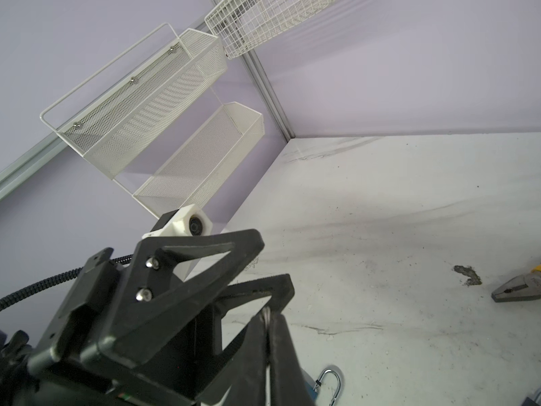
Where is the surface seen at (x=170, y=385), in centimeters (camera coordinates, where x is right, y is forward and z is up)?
(-5.0, 11.6, -8.6)

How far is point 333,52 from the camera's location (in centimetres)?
52.1

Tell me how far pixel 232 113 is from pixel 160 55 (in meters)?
0.20

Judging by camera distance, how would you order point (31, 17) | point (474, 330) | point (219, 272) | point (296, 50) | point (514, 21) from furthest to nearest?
1. point (296, 50)
2. point (31, 17)
3. point (514, 21)
4. point (474, 330)
5. point (219, 272)

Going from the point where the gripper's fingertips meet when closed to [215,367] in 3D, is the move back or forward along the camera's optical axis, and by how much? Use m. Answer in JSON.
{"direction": "forward", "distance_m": 0.036}

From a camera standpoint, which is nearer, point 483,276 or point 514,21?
point 483,276

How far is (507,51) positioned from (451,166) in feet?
0.57

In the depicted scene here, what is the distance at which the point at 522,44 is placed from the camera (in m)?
0.34

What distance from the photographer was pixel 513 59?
1.168 ft

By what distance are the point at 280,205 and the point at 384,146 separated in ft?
0.92

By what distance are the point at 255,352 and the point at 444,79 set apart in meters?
0.56

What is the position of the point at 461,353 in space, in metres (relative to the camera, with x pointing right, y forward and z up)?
(0.220, 0.272, -0.162)

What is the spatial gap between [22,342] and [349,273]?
38.6 centimetres

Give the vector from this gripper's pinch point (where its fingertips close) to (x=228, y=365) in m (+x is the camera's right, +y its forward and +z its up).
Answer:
(-0.020, 0.034, -0.038)

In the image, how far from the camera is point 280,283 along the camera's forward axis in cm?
15.1

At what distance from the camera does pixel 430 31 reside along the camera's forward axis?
391 millimetres

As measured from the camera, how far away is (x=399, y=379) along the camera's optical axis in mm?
285

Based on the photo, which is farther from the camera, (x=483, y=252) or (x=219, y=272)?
(x=483, y=252)

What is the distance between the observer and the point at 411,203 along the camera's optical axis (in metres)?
0.42

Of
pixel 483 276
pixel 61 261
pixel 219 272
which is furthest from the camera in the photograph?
pixel 61 261

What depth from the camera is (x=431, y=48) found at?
0.41 metres

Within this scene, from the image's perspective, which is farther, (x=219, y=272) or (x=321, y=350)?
(x=321, y=350)

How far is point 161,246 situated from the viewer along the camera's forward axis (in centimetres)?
13.6

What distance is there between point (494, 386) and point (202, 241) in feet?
1.09

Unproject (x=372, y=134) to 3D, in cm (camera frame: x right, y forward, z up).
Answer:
(26.6, 59.9, 16.8)

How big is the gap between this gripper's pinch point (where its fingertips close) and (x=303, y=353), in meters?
0.31

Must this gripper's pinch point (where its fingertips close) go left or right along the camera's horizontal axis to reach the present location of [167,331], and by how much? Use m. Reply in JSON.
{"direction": "left", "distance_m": 0.043}
